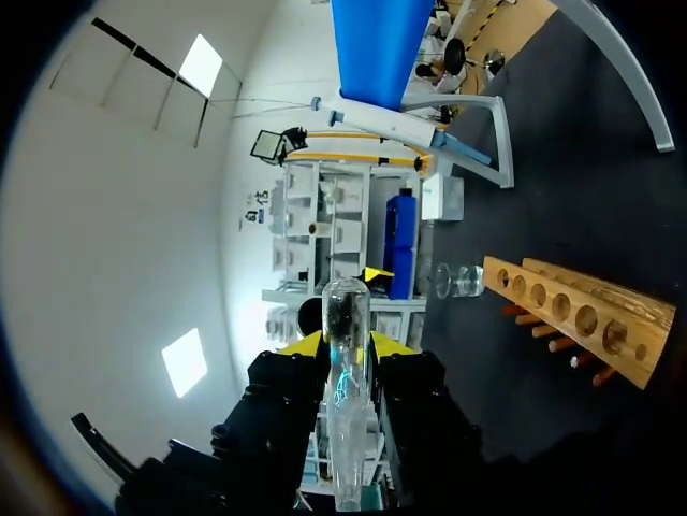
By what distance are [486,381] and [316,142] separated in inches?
96.14

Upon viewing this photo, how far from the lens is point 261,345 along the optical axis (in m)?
2.550

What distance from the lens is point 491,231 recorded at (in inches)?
13.73

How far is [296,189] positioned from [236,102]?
1.808 meters

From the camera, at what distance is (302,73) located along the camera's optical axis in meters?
2.168

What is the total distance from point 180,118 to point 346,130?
1734 mm

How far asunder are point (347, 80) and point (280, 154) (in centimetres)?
160.6

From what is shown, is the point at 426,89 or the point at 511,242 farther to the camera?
the point at 426,89

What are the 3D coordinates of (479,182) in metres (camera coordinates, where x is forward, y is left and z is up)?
(0.385, -0.263, 0.139)

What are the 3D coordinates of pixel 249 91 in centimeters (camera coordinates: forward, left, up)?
(221.9, 129.3, 209.2)

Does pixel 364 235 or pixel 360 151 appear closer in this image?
pixel 364 235

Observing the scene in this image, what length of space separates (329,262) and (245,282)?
42.09 inches

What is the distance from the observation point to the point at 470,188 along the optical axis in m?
0.423

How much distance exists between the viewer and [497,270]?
0.211 metres

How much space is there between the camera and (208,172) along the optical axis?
2.049m

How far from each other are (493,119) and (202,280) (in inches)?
104.91

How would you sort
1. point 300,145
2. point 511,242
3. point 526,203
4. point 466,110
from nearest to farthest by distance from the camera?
point 526,203 → point 511,242 → point 466,110 → point 300,145

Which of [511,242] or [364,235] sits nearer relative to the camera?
[511,242]

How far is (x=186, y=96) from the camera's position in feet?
4.404

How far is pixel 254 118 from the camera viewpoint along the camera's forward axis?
2244 millimetres

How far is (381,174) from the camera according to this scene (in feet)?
7.116

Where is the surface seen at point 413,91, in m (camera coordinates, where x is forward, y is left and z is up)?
(2.099, -0.770, 1.873)

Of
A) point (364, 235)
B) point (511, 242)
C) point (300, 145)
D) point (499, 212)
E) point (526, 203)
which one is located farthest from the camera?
point (300, 145)
